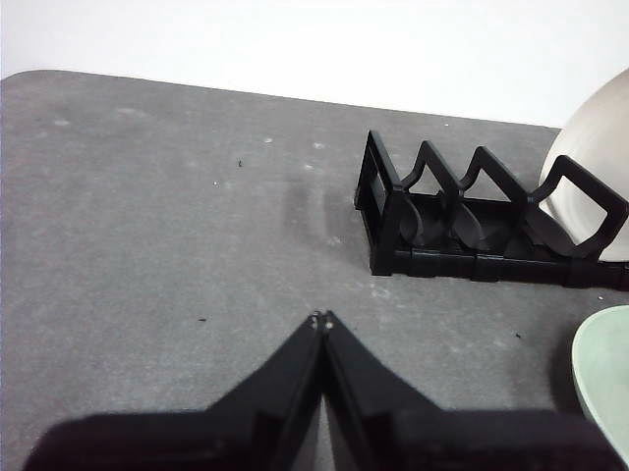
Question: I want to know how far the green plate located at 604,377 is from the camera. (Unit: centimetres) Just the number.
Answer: 28.1

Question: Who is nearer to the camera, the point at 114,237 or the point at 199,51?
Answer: point at 114,237

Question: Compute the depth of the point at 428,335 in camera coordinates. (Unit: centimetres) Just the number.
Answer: 30.5

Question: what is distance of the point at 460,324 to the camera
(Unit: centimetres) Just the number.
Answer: 31.9

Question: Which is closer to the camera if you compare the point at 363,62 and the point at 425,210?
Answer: point at 425,210

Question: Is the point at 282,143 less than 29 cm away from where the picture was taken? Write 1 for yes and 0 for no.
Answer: 0

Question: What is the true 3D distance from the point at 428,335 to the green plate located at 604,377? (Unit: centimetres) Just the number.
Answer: 11.0

